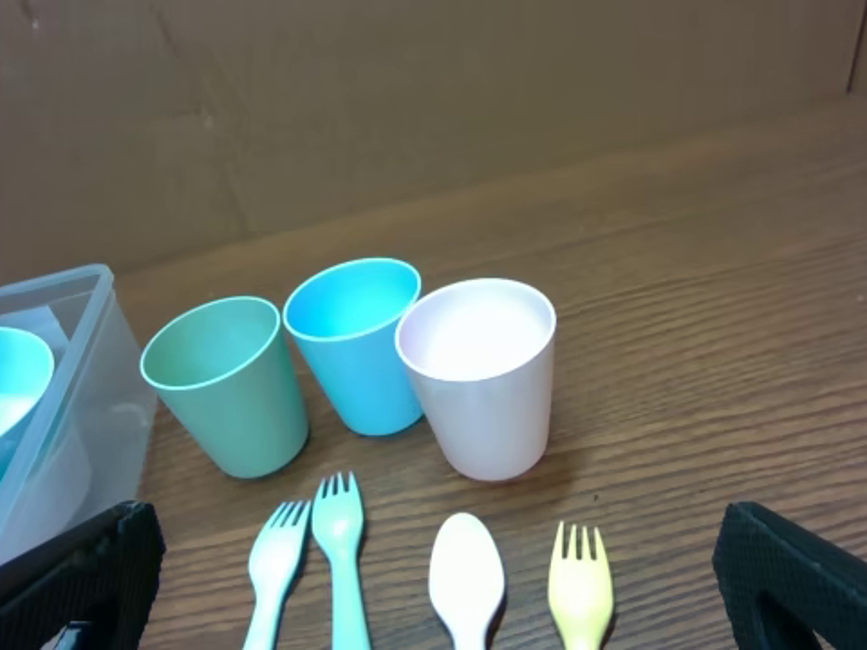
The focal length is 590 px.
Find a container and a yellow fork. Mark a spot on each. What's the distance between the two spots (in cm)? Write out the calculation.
Container: pixel (71, 475), depth ≈ 28.5 cm
Yellow fork: pixel (582, 602), depth ≈ 23.3 cm
Offset in the image plane ≈ 24.0 cm
Depth offset = 28.5 − 23.3 = 5.2 cm
Straight-line distance = √(offset in the image plane² + depth offset²) = √(24.0² + 5.2²) = 24.6 cm
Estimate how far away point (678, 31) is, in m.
0.574
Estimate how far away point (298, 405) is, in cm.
33.4
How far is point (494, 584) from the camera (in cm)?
24.6
